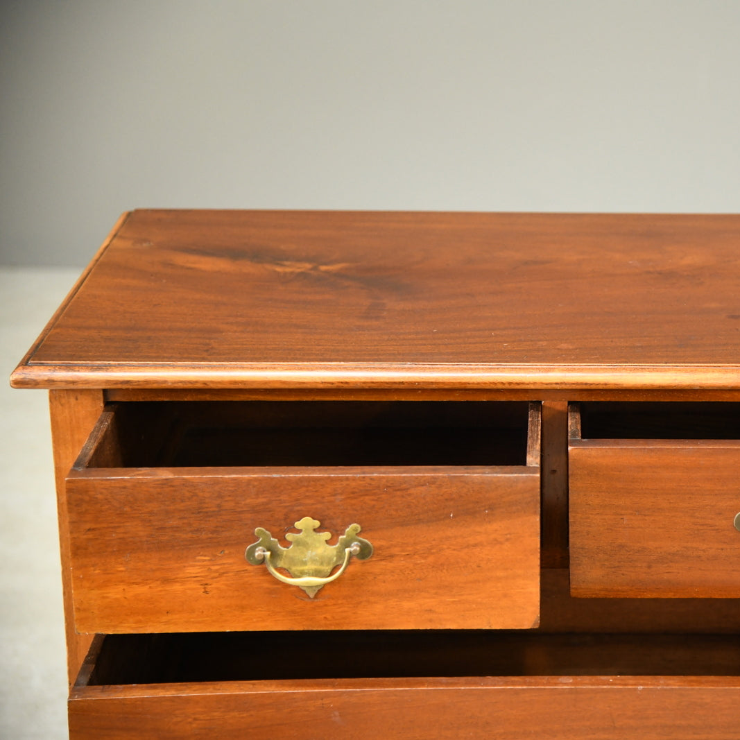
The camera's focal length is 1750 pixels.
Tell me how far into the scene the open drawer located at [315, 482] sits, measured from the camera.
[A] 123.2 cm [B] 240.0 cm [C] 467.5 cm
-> [A]
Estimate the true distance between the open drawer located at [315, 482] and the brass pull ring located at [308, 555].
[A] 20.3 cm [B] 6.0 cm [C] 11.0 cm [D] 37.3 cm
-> [B]
